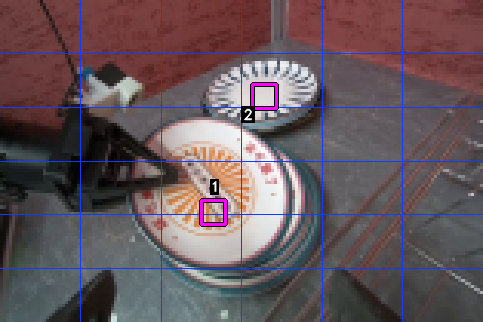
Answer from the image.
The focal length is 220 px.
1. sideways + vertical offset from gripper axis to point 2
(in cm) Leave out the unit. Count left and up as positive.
[-9.0, 0.2]
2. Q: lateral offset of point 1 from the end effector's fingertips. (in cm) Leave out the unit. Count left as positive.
0.3
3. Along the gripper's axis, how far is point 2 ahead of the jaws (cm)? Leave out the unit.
35.0
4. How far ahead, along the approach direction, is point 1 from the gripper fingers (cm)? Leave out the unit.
12.1
